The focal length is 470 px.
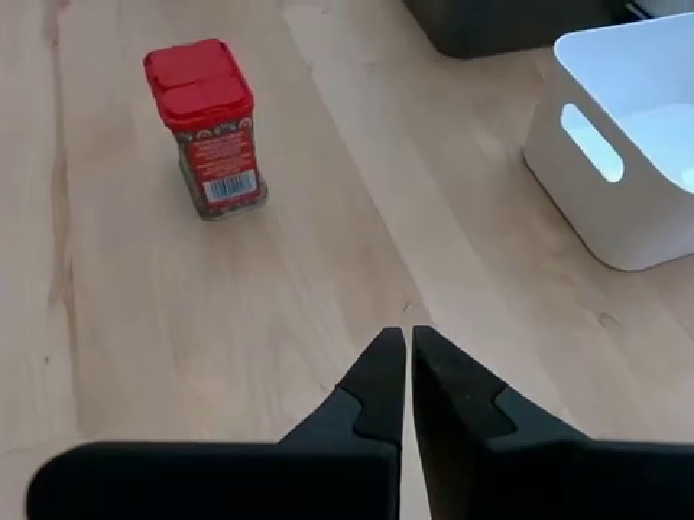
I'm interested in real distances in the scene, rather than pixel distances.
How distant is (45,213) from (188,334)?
0.131 m

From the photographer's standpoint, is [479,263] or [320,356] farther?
[479,263]

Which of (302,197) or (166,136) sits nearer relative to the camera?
(302,197)

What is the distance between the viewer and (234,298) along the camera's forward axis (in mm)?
271

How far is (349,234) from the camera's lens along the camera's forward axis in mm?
299

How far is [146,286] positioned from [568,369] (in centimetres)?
24.4

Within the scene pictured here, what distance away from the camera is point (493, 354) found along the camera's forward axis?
0.848 feet

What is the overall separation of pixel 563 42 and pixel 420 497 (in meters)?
0.272

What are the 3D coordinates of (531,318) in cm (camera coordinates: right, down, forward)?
(10.8, 3.4, 27.2)

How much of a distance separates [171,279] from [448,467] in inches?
9.38

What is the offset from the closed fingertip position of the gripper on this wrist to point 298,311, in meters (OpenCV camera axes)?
(-0.041, 0.010, 0.159)

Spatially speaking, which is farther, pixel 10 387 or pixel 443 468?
pixel 10 387

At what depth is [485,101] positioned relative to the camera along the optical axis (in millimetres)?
375

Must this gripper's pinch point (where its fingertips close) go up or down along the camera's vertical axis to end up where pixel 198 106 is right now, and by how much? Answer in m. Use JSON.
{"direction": "up", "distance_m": 0.097}

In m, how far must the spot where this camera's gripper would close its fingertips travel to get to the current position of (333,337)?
0.155

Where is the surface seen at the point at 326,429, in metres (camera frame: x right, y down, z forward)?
(-0.003, 0.022, 0.060)

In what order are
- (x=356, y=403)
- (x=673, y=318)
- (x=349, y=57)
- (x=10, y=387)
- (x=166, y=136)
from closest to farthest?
(x=356, y=403) < (x=10, y=387) < (x=673, y=318) < (x=166, y=136) < (x=349, y=57)

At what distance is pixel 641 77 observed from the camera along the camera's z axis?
0.337m

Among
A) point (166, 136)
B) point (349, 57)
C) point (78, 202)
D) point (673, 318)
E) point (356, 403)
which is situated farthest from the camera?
point (349, 57)

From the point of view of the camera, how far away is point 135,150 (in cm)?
33.1

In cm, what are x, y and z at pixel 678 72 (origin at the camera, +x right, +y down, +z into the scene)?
(25.3, -14.3, 34.8)

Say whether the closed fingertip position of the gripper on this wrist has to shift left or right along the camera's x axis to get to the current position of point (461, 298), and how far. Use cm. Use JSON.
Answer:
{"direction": "right", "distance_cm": 5.5}

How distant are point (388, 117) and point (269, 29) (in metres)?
0.149

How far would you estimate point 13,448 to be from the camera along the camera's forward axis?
0.223m

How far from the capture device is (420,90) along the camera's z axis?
1.245 feet

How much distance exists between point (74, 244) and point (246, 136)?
0.421 ft

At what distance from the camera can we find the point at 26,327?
0.257m
